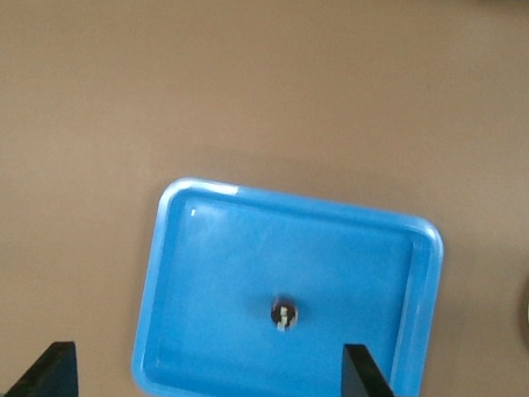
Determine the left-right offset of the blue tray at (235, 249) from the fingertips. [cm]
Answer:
right: 0.7
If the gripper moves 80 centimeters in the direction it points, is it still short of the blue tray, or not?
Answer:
No.
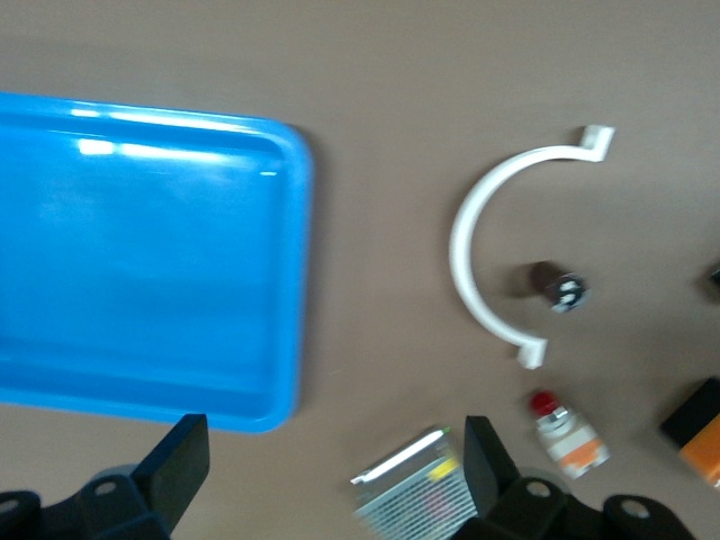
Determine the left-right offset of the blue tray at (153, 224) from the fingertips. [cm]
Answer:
left: 17.0
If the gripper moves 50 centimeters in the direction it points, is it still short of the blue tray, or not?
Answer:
No.
